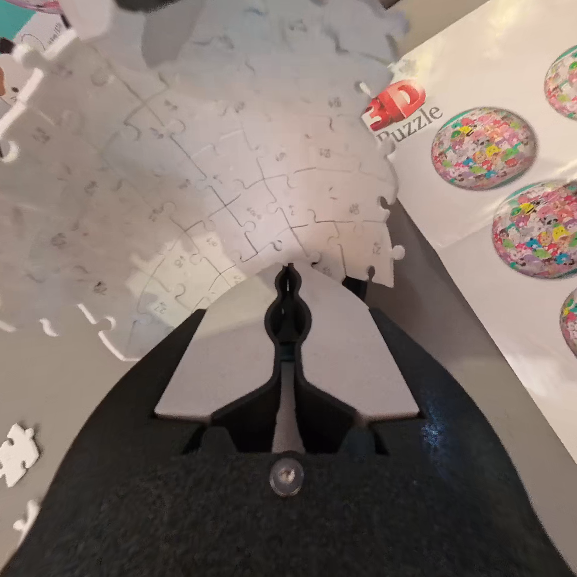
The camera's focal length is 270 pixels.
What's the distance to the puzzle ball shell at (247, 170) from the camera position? 4.8 inches.
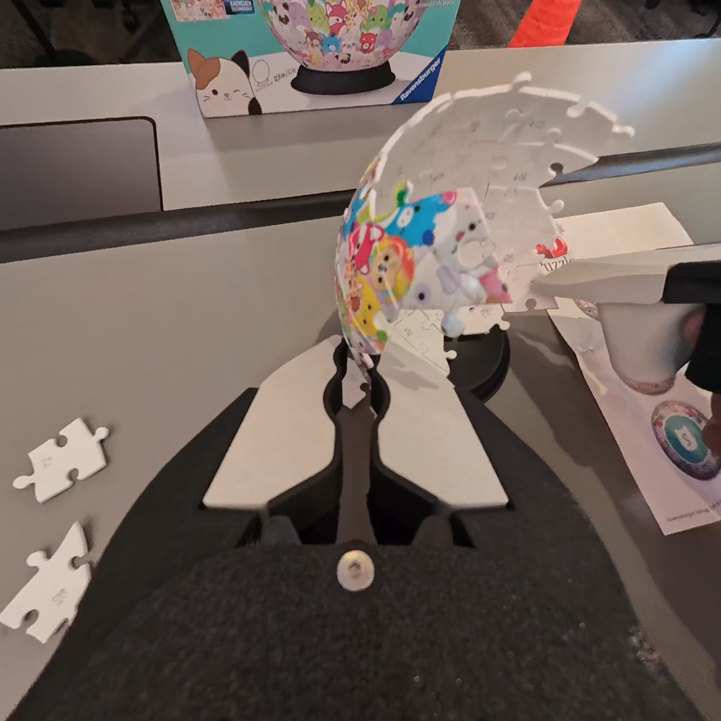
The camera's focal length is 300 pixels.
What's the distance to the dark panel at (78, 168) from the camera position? 8.1 inches.
